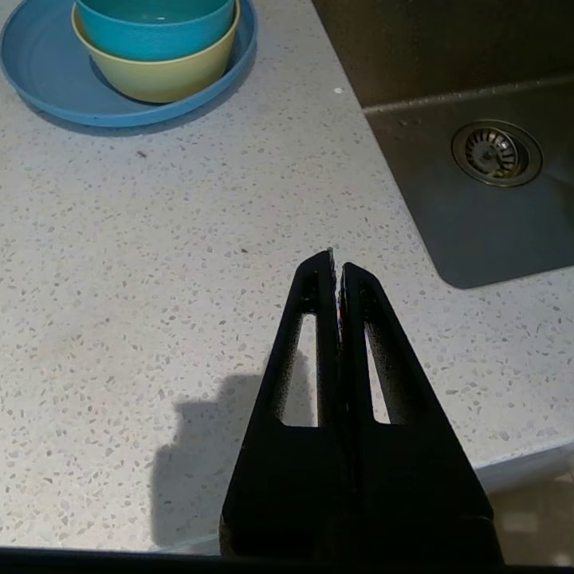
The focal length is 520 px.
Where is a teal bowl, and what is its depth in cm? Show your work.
Location: (147, 30)
Endpoints: (84, 30), (227, 30)
Span in the image = 227 - 84 = 143 px
Physical span ≈ 9.7 cm
Depth = focal length × physical span / span in the image = 520 × 9.7 / 143 = 35.3 cm
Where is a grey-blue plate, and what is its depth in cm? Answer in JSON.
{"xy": [55, 78], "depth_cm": 41.2}
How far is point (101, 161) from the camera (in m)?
0.373
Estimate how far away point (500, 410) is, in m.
0.286
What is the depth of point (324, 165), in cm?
37.7
